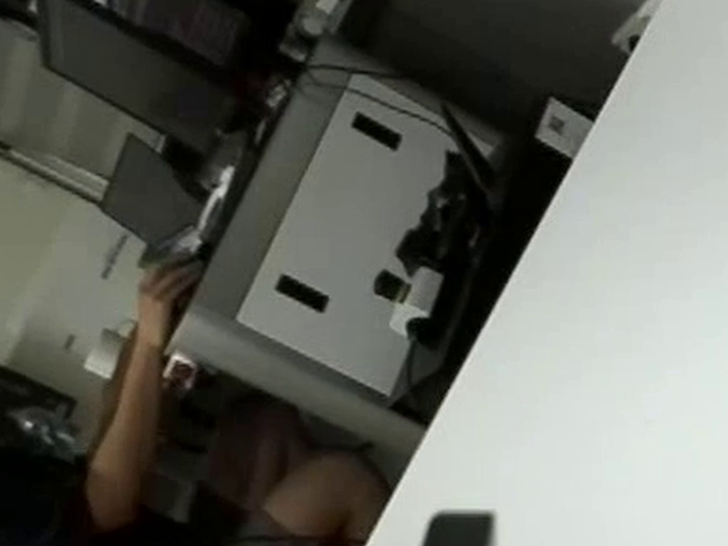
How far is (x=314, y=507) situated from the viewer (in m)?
2.399

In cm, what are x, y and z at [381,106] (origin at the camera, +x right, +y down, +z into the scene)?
(3.5, -27.9, 242.3)

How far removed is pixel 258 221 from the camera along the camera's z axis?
239.4 cm

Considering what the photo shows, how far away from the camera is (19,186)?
5314mm

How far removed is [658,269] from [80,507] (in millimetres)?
1569

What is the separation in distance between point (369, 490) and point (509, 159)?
65.4cm

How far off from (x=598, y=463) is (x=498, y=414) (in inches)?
5.80

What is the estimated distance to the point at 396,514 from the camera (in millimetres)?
699

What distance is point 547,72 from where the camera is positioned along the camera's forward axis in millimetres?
2598

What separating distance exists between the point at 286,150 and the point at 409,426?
547 mm

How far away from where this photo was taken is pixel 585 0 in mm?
2413

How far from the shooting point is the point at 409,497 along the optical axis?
69.0 centimetres

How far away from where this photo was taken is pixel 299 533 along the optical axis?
237.1cm

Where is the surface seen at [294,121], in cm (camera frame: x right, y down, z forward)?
(-11.2, -25.6, 248.2)

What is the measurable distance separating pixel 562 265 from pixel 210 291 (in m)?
1.748

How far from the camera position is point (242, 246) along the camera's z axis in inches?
93.45

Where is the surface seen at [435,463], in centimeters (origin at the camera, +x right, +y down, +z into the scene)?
(3.4, 9.1, 66.4)
